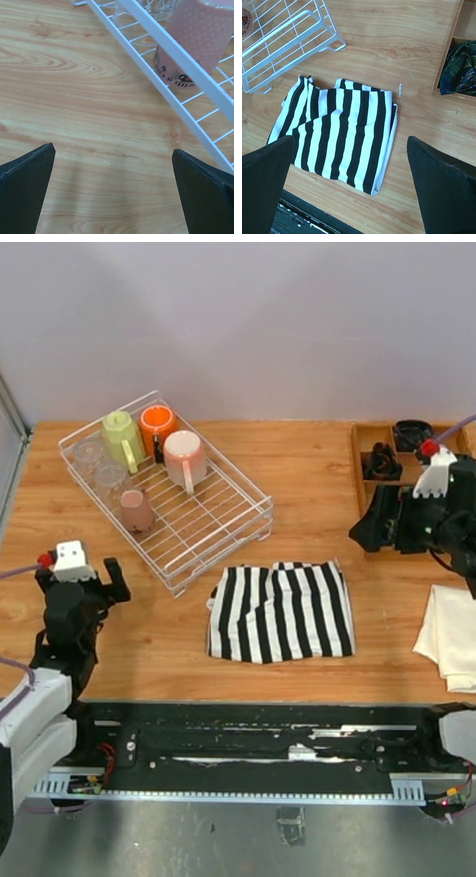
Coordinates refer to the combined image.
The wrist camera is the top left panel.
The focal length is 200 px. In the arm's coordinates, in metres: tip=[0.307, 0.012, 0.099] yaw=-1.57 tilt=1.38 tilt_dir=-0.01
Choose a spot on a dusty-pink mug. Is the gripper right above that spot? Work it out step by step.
Dusty-pink mug: pixel (194, 42)
Going straight down, the gripper lands at: (109, 181)
Error right in the picture ≈ 0.068 m
Error up in the picture ≈ 0.097 m
Picture right, in the arm's axes = (cos(yaw), sin(yaw)) = (cos(-1.57), sin(-1.57)) = (0.001, -1.000)
Picture up, in the arm's axes = (-sin(yaw), cos(yaw)) = (1.000, 0.001)
Move = error right × picture right + error up × picture up = 0.068 × (0.001, -1.000) + 0.097 × (1.000, 0.001) = (0.097, -0.068) m
Goal = tip + move = (0.307, 0.012) + (0.097, -0.068) = (0.404, -0.056) m
Distance to move = √(0.097² + (-0.068)²) = 0.118 m
Lined up (within 0.02 m)? 0.118 ≥ 0.02, so no
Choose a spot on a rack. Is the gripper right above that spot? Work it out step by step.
Rack: pixel (215, 99)
Going straight down, the gripper lands at: (109, 181)
Error right in the picture ≈ 0.076 m
Error up in the picture ≈ 0.039 m
Picture right, in the arm's axes = (cos(yaw), sin(yaw)) = (cos(-1.57), sin(-1.57)) = (0.001, -1.000)
Picture up, in the arm's axes = (-sin(yaw), cos(yaw)) = (1.000, 0.001)
Move = error right × picture right + error up × picture up = 0.076 × (0.001, -1.000) + 0.039 × (1.000, 0.001) = (0.039, -0.076) m
Goal = tip + move = (0.307, 0.012) + (0.039, -0.076) = (0.346, -0.064) m
Distance to move = √(0.039² + (-0.076)²) = 0.085 m
Lined up (within 0.02 m)? 0.085 ≥ 0.02, so no
